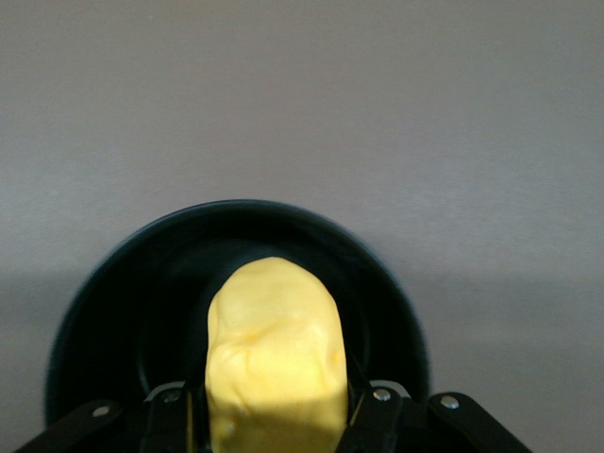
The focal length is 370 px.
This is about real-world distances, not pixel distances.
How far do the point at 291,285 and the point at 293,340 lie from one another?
0.021m

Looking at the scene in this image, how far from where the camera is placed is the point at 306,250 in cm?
24.3

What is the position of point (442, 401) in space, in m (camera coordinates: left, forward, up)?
(-0.040, 0.106, -0.051)

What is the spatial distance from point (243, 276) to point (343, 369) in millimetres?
50

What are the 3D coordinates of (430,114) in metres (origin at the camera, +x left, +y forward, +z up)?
(-0.092, 0.264, 0.082)

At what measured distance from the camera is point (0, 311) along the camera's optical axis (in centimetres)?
23.7

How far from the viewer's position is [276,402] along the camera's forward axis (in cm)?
11.9

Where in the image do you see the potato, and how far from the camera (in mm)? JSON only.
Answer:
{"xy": [274, 351], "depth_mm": 121}

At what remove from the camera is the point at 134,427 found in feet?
0.348

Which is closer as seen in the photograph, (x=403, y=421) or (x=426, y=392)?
(x=403, y=421)

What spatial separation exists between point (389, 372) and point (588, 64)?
0.274 meters

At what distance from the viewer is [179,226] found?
0.176 metres

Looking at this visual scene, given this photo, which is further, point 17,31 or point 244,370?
point 17,31

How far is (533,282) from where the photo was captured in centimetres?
26.1

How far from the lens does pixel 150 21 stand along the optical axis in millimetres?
255

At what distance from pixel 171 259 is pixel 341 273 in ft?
0.361

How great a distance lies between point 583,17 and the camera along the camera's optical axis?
27.7cm

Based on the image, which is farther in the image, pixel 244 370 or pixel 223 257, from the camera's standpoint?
pixel 223 257
